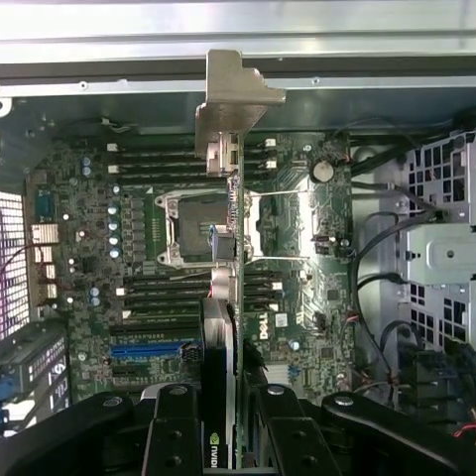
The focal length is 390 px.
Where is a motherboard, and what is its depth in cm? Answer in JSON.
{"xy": [126, 205], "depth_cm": 37.6}
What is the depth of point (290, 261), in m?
0.39
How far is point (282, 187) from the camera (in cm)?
38.2
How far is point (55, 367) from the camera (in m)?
0.34
